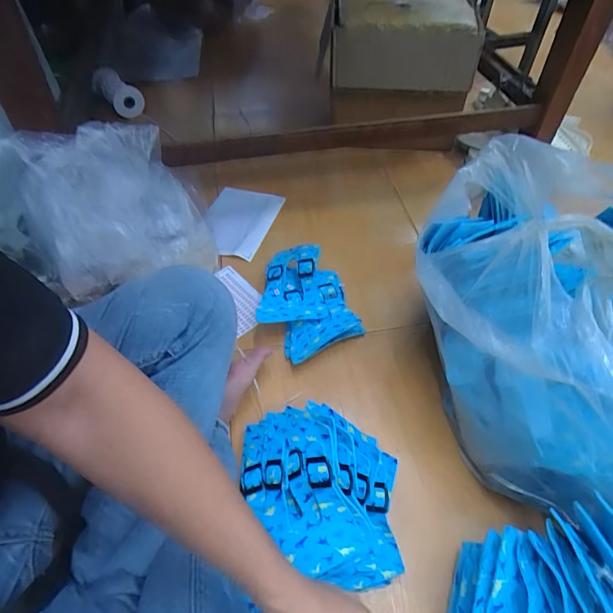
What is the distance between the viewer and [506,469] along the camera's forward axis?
18.11 inches

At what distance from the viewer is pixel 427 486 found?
54.0 cm

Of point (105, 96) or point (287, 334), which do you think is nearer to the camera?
point (287, 334)

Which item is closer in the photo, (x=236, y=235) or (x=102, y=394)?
(x=102, y=394)

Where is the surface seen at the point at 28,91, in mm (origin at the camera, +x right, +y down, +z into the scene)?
(-387, -299, 565)

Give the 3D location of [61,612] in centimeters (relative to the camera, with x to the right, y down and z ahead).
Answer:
(-20.8, 26.0, 34.6)

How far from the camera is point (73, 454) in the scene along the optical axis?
0.28 metres

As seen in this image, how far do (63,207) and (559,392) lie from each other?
69.4 cm

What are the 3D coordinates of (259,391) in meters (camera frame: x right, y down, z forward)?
(-0.070, 0.126, 0.602)

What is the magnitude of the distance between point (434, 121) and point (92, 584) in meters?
0.82

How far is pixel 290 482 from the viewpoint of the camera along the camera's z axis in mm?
458

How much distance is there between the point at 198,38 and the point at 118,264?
1.35m

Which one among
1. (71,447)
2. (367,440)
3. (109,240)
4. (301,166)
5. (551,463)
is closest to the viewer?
(71,447)

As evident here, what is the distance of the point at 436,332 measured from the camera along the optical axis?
56.2cm

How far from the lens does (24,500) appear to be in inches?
14.61

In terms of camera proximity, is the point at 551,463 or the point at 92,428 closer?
the point at 92,428

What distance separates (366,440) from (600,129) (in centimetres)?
102.9

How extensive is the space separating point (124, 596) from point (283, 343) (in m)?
0.37

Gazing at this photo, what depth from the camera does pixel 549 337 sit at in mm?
369

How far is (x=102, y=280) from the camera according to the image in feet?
2.18

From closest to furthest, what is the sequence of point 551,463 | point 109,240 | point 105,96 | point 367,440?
point 551,463
point 367,440
point 109,240
point 105,96

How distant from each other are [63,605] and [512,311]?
489 mm

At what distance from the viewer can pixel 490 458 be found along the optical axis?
47.0cm
